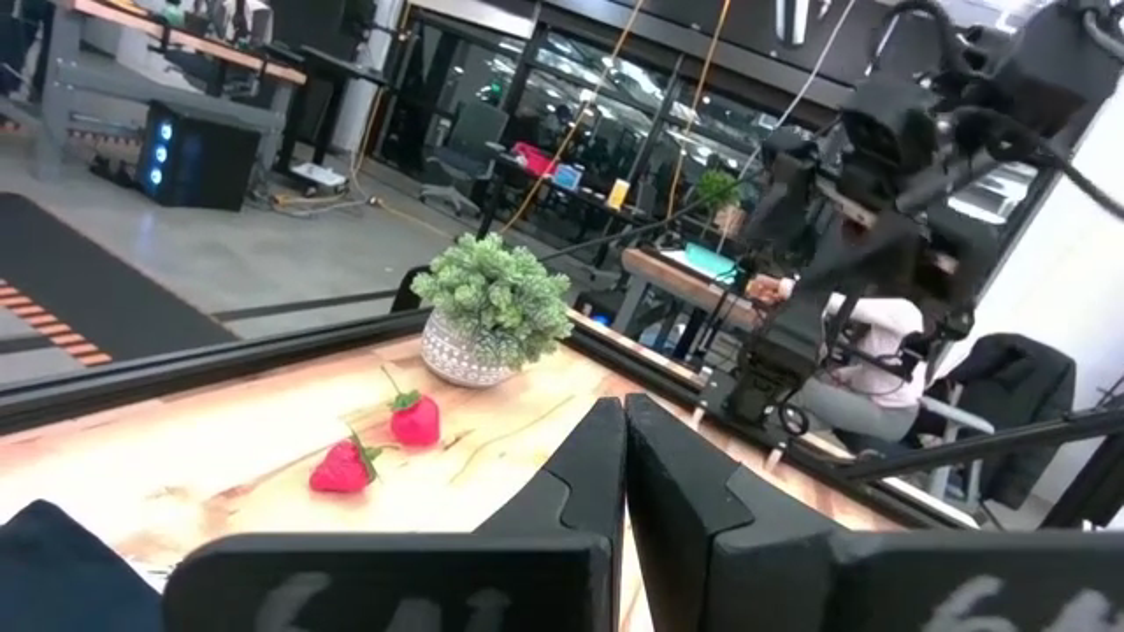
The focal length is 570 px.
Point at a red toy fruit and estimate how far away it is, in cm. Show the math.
Pixel: (345, 473)
Opposite edges: (330, 492), (364, 447)
Size in pixels = √((364 − 330)² + (492 − 447)²) = 56 px
Real size ≈ 3.3 cm
Distance from the camera = focal length × real size / size in pixels = 570 × 3.3 / 56 = 33.6 cm
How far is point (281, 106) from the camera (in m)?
3.314
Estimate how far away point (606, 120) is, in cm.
453.5
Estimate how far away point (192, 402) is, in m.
0.375
